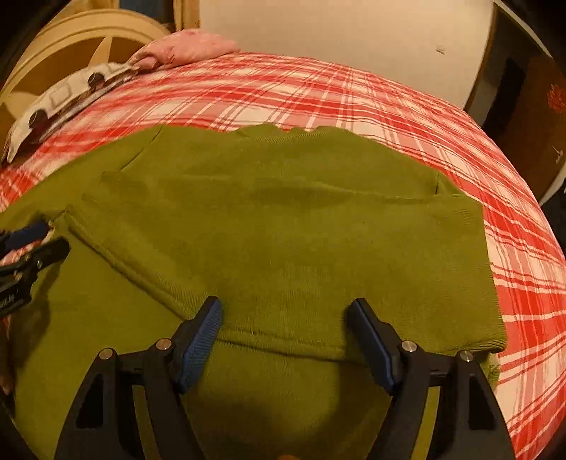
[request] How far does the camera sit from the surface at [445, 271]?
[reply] ~0.117 m
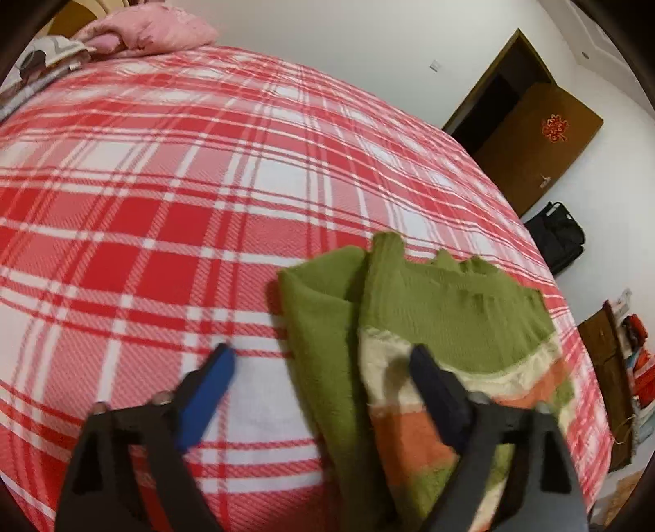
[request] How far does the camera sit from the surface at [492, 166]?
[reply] ~2.029 m
